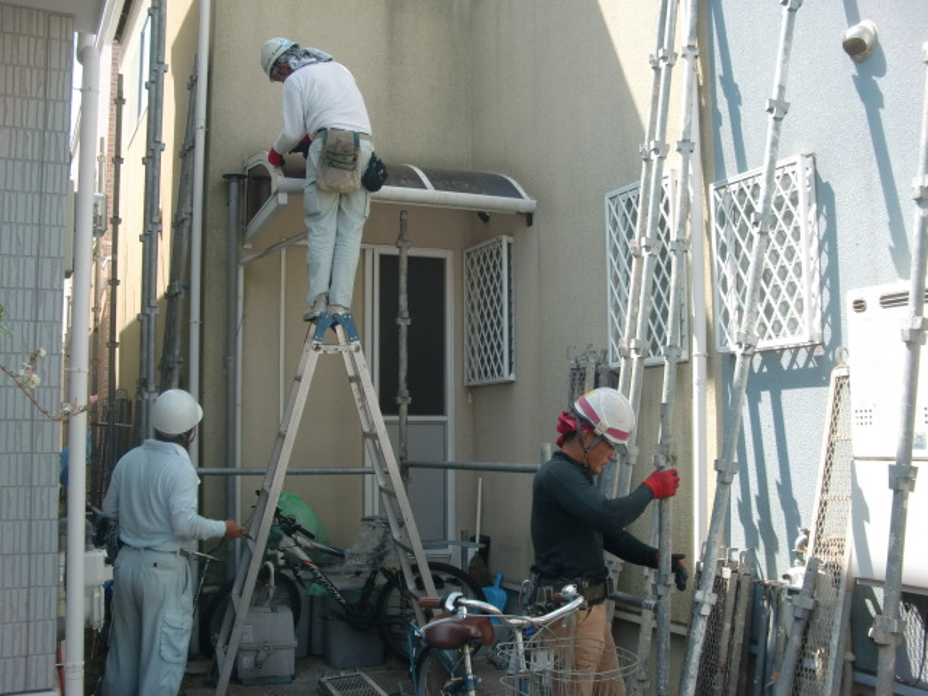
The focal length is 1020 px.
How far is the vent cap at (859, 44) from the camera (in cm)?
387.1
